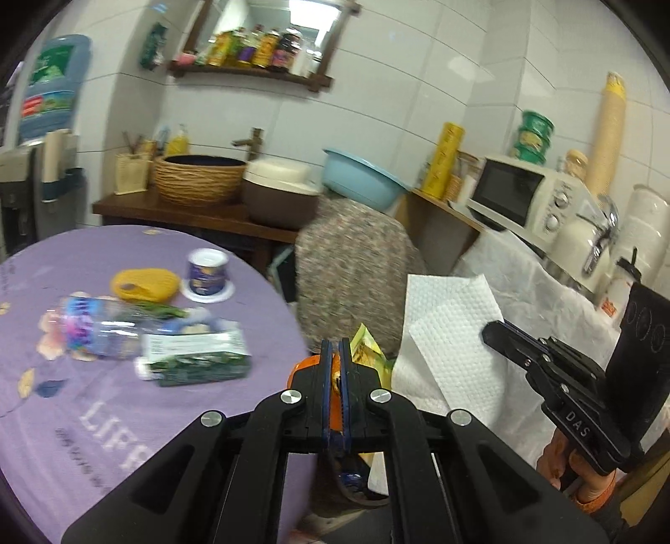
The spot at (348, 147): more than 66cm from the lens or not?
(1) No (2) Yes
2

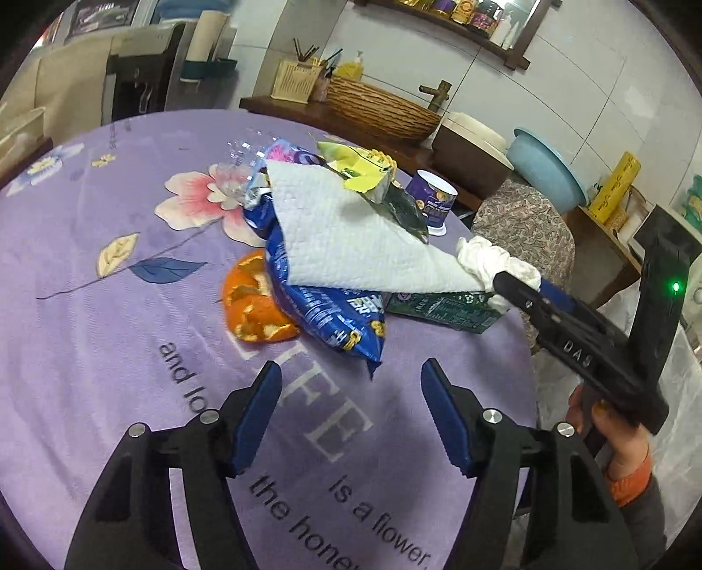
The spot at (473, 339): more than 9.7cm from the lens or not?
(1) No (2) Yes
2

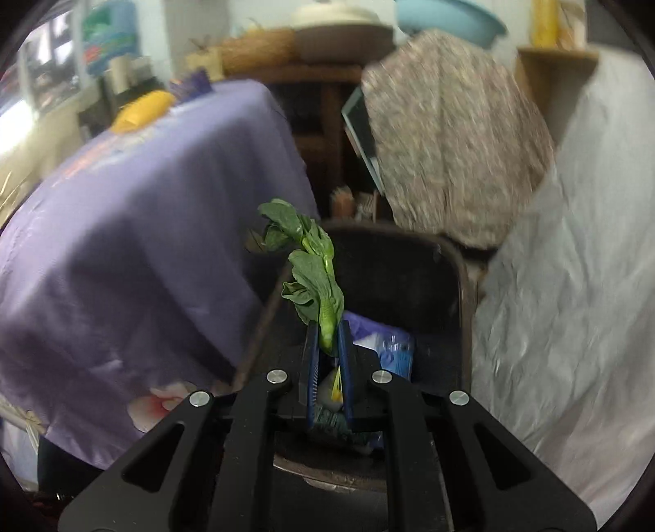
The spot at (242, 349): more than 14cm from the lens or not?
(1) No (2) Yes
2

